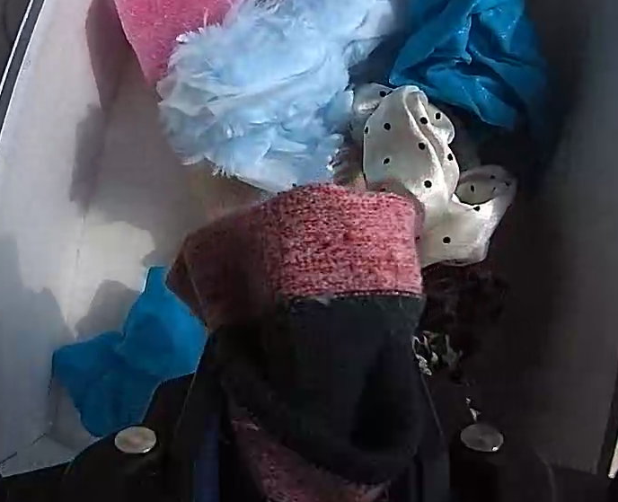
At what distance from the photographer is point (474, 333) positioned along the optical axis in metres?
0.20

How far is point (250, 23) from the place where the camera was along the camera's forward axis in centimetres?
18.4

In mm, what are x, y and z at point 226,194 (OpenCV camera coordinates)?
(-31, -21, 205)

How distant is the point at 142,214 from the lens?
23.7 cm

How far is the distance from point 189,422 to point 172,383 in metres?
0.01

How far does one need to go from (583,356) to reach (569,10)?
0.489 ft

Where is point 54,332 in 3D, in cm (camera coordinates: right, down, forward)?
(-10.9, 3.7, 21.8)

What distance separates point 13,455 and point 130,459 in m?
0.15

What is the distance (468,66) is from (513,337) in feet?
0.39

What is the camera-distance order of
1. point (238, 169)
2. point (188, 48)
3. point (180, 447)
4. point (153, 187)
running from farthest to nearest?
1. point (153, 187)
2. point (238, 169)
3. point (188, 48)
4. point (180, 447)

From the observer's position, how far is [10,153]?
152 millimetres

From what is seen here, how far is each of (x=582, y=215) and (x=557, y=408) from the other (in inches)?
2.82

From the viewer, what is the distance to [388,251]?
9.7 centimetres

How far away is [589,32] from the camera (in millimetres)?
189

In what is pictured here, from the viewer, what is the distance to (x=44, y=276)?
198 mm

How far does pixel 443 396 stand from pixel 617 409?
91mm

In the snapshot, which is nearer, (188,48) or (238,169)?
(188,48)

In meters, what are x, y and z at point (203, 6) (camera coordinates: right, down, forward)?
(-0.039, -0.088, 0.185)

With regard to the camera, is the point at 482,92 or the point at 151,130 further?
the point at 151,130

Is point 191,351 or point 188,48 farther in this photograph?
point 191,351

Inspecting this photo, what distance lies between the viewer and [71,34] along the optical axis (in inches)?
6.95

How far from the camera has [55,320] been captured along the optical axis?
0.22 meters

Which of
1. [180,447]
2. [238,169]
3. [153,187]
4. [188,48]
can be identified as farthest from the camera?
[153,187]
